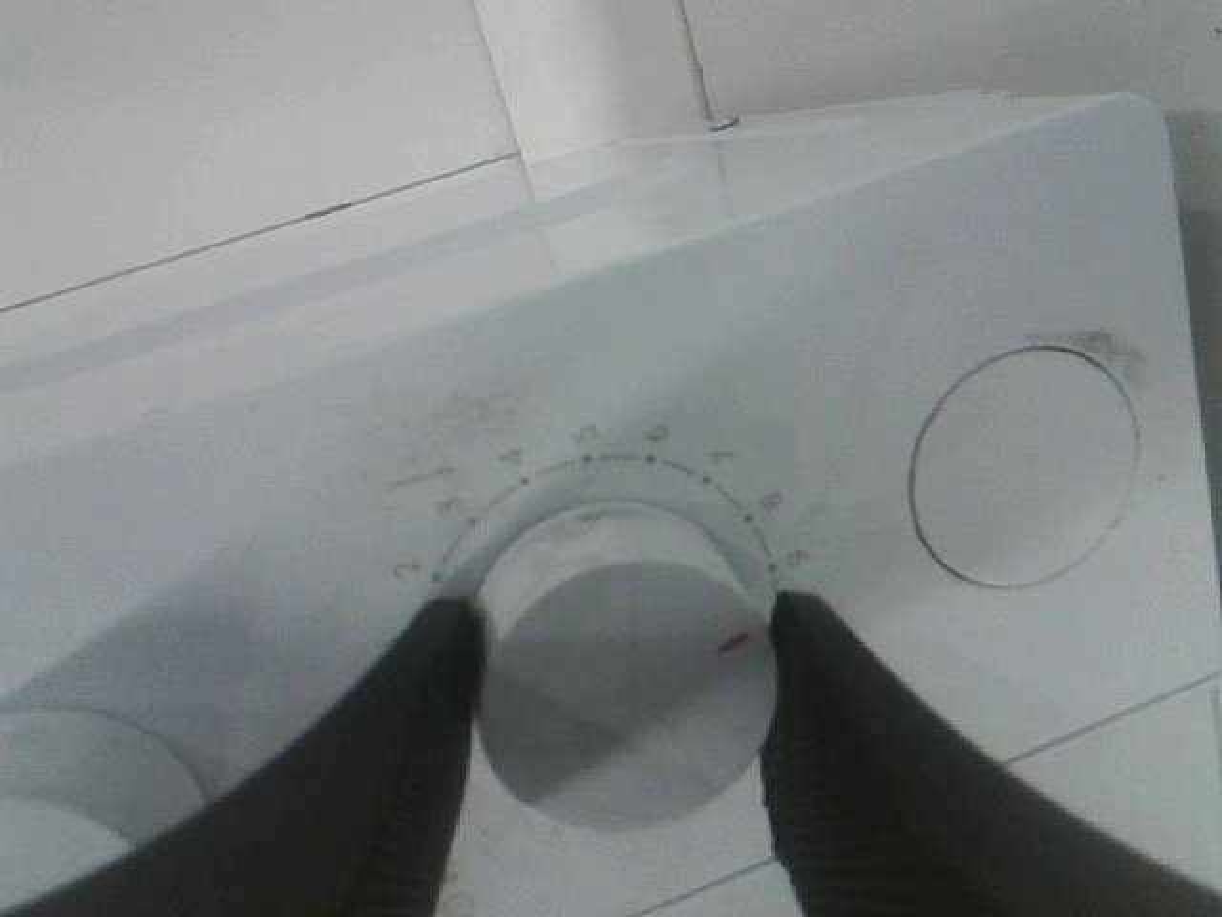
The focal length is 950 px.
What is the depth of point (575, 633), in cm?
10.8
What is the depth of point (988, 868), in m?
0.066
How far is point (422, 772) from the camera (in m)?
0.092
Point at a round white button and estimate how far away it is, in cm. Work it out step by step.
Location: (1022, 470)
Edge pixels: (934, 557), (1114, 376)
Apparent size = sqrt((1114 - 934)^2 + (557 - 376)^2) = 255 px
True size ≈ 3.5 cm
Depth = focal length * true size / apparent size = 950 * 3.5 / 255 = 13.0 cm
